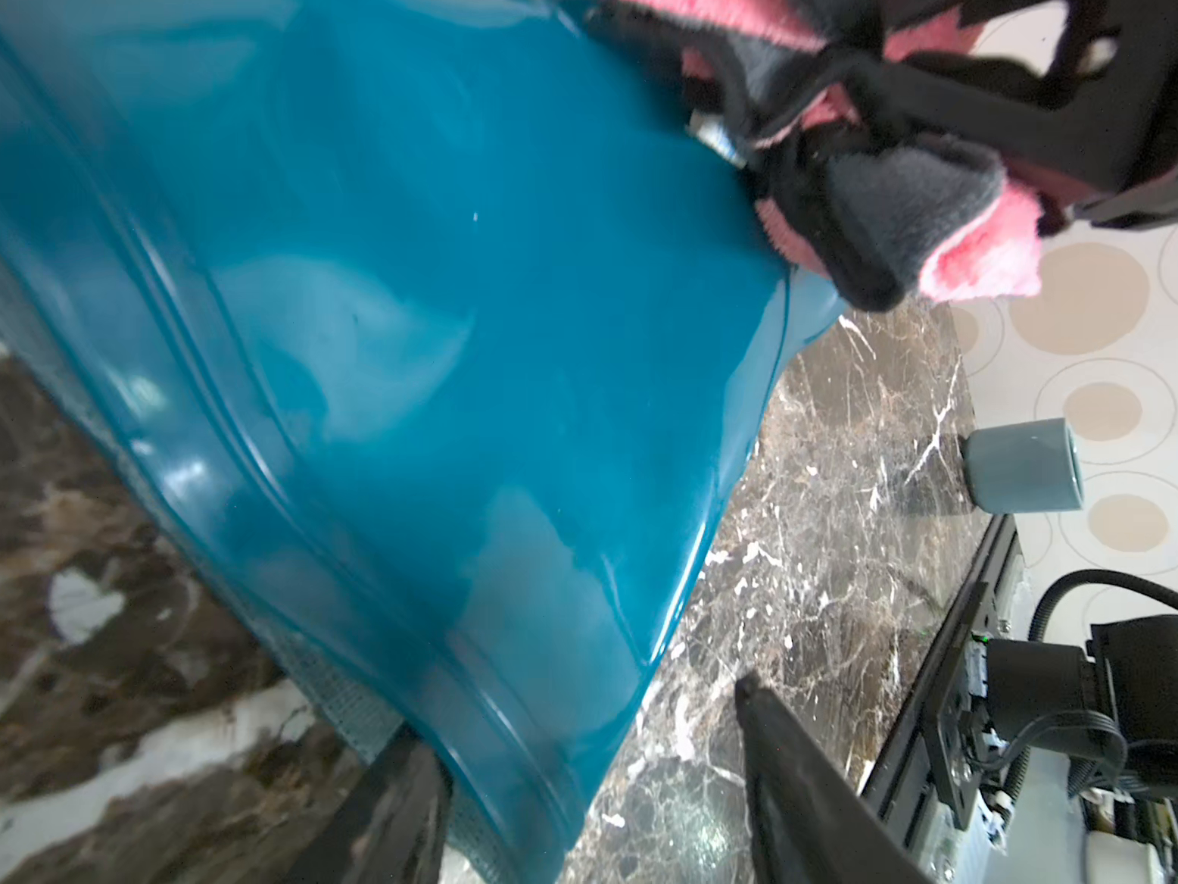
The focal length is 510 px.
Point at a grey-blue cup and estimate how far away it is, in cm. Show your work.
Position in the image: (1021, 462)
Edges: (1017, 424), (1028, 512)
Span in pixels = √((1028 - 1017)² + (512 - 424)²) = 89 px
Physical span ≈ 7.4 cm
Distance = focal length × physical span / span in pixels = 510 × 7.4 / 89 = 42.4 cm
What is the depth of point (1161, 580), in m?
0.523
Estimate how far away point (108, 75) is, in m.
0.075
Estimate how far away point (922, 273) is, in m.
0.124
